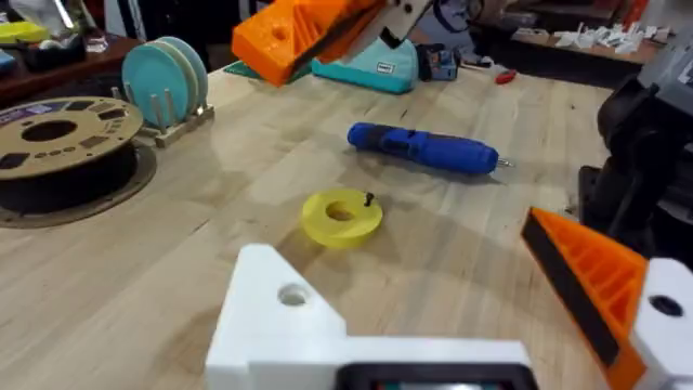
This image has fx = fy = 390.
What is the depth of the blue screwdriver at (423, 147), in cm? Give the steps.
True size ≈ 23.2 cm
Endpoints: (349, 134), (511, 164)
Apparent size = √((511 − 349)² + (164 − 134)²) = 165 px
Distance = focal length × true size / apparent size = 390 × 23.2 / 165 = 54.8 cm
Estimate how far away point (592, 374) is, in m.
0.30
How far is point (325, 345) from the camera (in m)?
0.10
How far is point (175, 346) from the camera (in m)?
0.31
